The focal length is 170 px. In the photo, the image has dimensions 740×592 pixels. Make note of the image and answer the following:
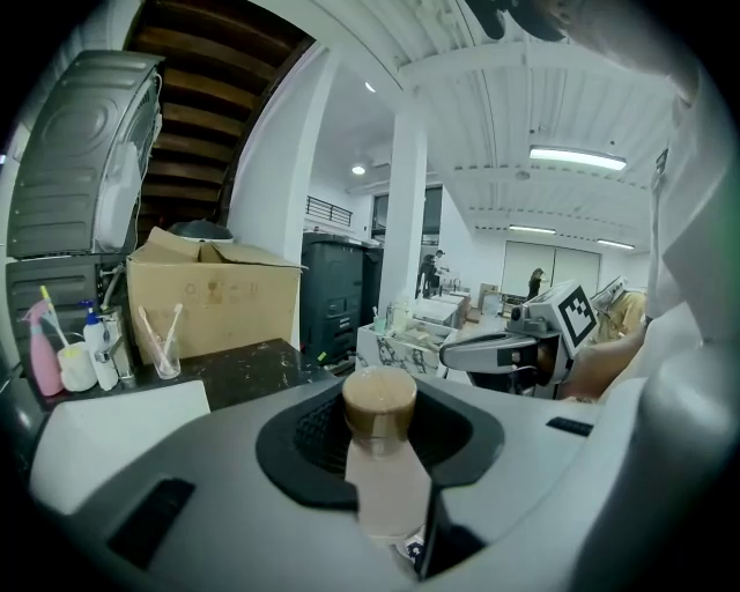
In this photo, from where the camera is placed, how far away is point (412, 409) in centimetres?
7.7

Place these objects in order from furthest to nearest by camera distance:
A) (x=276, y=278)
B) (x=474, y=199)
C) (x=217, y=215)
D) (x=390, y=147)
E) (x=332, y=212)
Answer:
1. (x=332, y=212)
2. (x=390, y=147)
3. (x=474, y=199)
4. (x=217, y=215)
5. (x=276, y=278)

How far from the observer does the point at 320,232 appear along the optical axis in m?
1.05

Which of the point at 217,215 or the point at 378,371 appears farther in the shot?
the point at 217,215

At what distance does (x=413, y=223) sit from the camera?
1293 mm

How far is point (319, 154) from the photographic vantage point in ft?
15.68

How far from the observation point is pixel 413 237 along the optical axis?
133.2 centimetres

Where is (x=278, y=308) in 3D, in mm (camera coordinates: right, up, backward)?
(-335, -57, -579)

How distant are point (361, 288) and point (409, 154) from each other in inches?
48.45

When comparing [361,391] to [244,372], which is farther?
[244,372]

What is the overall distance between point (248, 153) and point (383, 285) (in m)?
2.08

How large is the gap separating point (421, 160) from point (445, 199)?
5.38m

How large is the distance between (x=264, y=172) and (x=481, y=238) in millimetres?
6301

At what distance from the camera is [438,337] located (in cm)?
101.0

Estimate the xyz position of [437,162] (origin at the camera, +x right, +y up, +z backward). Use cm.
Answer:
(91.7, 181.2, -202.4)

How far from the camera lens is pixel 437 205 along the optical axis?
5660 mm

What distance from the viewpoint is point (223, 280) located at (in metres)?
0.41

